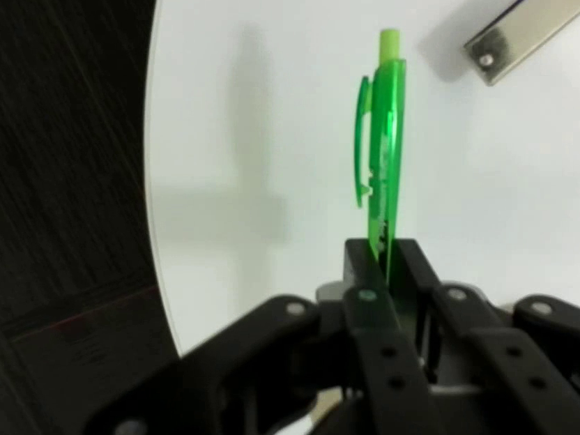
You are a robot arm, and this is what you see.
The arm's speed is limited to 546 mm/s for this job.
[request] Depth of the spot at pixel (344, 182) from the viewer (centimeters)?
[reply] Approximately 21.1 cm.
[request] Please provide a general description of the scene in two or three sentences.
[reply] A black gripper holds a translucent green pen with a clip and a lime-coloured push button above a white surface with a curved edge. Part of a shiny metallic object is visible in the upper right corner. A dark area lies beyond the surface on the left, and soft shadows fall across the white surface.
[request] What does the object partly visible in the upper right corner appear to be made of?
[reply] It appears to be made of metal.
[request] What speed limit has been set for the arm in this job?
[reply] The arm's speed limit is 546 mm/s.
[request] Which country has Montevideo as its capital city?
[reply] Uruguay
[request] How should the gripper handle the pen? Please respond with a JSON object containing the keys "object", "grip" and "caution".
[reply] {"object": "green pen", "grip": "Hold the barrel firmly between the fingers with moderate force.", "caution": "Avoid squeezing hard enough to crack the barrel, and do not bend the clip or press the push button."}
